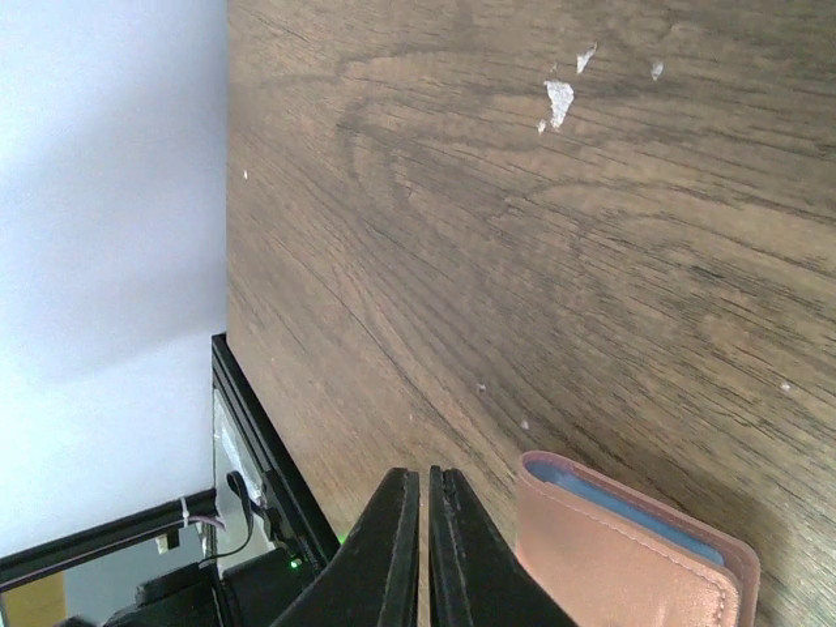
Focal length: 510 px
Prompt: Measure the sideways offset of the card holder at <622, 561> from the jaws. Tell me briefly.
Response: 5.7 centimeters right, approximately.

Prompt: Measure the sideways offset of the white scuff at <562, 94> from the jaws. Tell me briefly.
Response: 4.3 centimeters right, approximately.

Prompt: Tool frame: the card holder's up/down offset from the tool axis? Answer in a sentence.
Response: I'd say 5.4 centimeters down.

